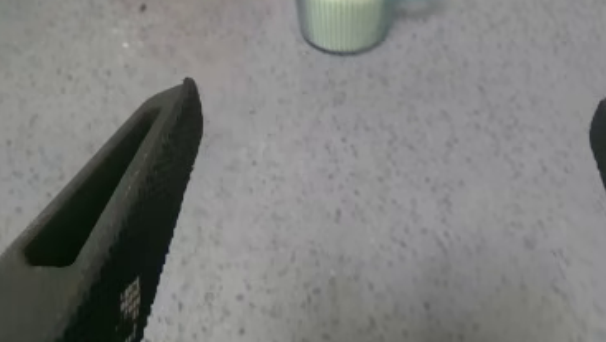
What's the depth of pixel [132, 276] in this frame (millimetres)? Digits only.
88
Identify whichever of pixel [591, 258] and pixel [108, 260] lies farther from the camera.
pixel [591, 258]
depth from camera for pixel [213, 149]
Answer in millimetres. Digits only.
359
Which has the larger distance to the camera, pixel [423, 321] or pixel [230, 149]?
pixel [230, 149]
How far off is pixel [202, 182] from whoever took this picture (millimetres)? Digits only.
343
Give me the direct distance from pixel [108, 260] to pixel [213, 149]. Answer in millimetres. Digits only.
281
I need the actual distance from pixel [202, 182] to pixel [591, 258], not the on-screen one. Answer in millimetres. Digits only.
235
